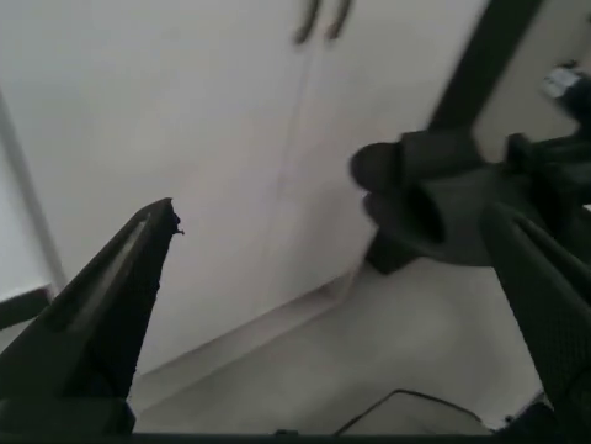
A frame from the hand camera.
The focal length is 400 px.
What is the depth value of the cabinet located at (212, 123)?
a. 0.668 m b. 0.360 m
b
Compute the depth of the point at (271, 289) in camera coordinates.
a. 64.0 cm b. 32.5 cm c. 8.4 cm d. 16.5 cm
a
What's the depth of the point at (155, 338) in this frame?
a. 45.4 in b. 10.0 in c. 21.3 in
c
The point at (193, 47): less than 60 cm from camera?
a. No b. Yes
b
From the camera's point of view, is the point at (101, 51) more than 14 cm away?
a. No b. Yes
b
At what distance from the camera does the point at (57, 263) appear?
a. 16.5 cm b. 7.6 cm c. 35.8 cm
c
